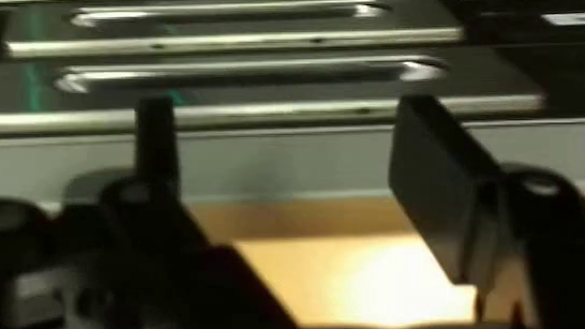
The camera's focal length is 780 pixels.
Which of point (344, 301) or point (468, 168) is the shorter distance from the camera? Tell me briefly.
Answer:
Point (468, 168) is closer.
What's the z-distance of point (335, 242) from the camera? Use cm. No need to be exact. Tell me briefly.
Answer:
Approximately 21 centimeters.
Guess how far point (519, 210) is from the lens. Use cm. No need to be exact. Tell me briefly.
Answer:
Approximately 13 centimeters.
